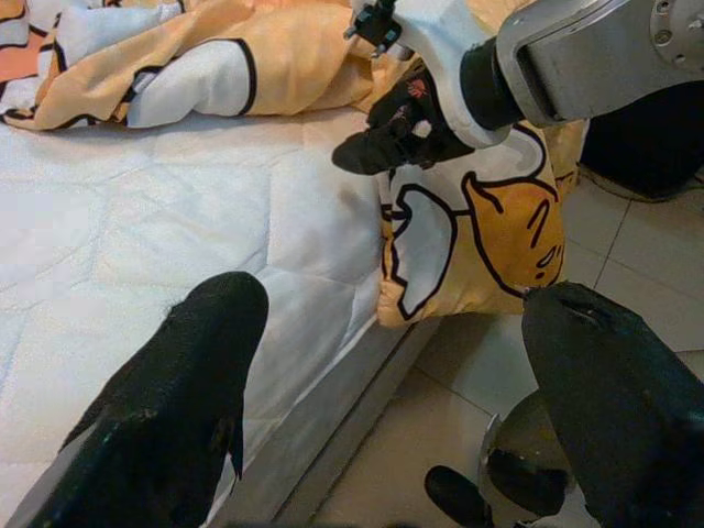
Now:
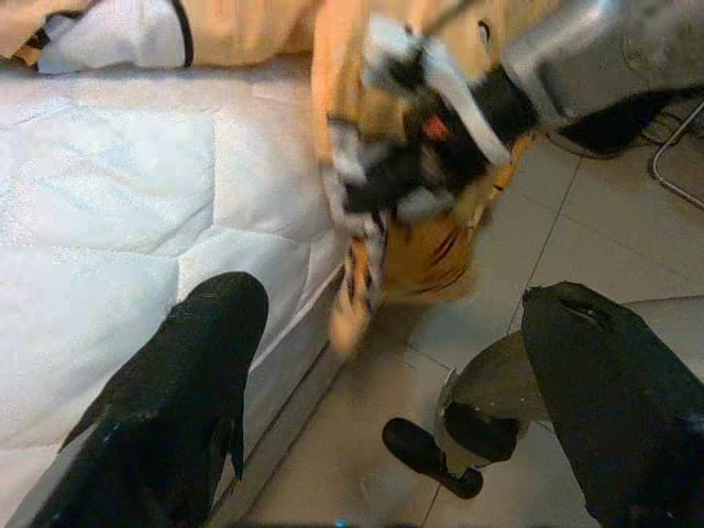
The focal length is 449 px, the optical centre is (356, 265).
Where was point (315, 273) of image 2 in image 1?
[358, 313]
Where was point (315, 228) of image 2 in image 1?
[359, 270]
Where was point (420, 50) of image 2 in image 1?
moved
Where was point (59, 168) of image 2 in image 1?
[139, 216]
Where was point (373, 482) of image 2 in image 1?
out of view
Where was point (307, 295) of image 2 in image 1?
[350, 334]
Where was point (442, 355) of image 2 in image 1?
[487, 402]
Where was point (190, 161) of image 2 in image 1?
[249, 209]
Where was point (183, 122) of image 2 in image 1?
[244, 175]
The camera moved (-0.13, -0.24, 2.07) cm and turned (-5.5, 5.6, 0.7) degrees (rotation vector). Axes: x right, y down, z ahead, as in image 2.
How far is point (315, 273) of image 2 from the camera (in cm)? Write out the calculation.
Match in image 1: (358, 313)
Lens distortion: small
With the camera's turn undone = (358, 313) rotated by (5.5, -5.6, -0.7) degrees = (314, 270)
Shift in y = 270 - 273 = -3 px, too small to triangulate
Depth ≈ 37.8 cm
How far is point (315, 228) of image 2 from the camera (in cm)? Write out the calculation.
Match in image 1: (359, 270)
Lens distortion: small
With the camera's turn undone = (359, 270) rotated by (5.5, -5.6, -0.7) degrees = (315, 227)
Shift in y = 227 - 228 = -1 px, too small to triangulate
Depth ≈ 36.1 cm
